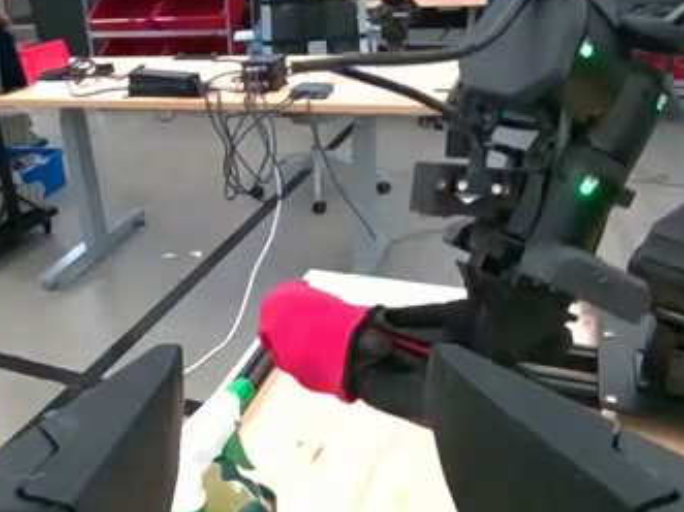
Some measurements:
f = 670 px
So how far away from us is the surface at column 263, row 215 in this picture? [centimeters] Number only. 323.6
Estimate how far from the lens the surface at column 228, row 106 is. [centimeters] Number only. 202.8
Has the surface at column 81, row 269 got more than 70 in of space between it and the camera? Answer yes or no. yes
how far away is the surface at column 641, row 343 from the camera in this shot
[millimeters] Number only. 683
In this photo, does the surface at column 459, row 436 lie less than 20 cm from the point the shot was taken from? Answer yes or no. yes
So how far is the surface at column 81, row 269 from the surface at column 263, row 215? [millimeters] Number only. 913
